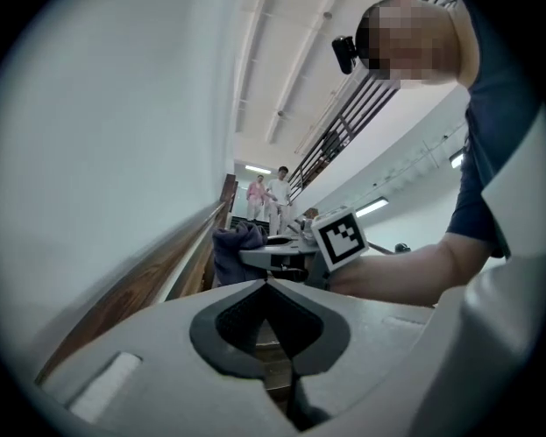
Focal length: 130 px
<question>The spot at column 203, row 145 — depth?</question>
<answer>2 ft</answer>
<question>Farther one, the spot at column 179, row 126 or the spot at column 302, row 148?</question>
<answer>the spot at column 302, row 148</answer>
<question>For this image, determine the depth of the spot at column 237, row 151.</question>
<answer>14 ft</answer>
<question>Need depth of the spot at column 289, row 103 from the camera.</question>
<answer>11 ft</answer>
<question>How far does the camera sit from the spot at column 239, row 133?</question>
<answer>15 ft</answer>
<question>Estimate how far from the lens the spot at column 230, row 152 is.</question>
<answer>5 ft</answer>
